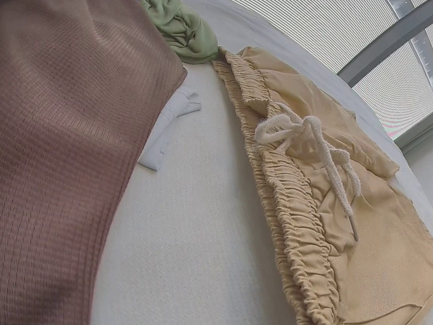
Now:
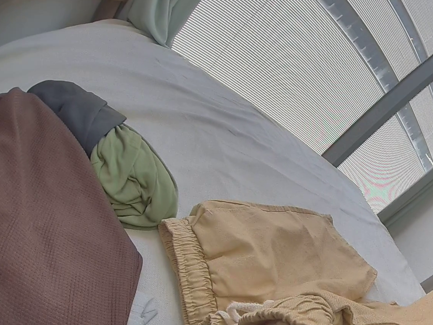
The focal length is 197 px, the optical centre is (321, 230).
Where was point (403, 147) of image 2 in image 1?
[417, 78]
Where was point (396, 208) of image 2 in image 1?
[407, 140]
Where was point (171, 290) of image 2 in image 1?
[217, 98]
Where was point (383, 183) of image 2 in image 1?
[396, 112]
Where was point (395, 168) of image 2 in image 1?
[409, 97]
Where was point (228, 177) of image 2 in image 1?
hidden
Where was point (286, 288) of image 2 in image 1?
[326, 129]
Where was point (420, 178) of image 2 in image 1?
out of view
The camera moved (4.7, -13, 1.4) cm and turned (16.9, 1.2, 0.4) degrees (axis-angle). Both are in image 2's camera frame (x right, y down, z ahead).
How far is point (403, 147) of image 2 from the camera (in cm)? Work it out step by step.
In image 1: (417, 78)
Lens distortion: too large to triangulate
Estimated depth ≈ 160.3 cm
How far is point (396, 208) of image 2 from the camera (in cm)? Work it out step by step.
In image 1: (407, 140)
Lens distortion: too large to triangulate
Estimated depth ≈ 204.2 cm
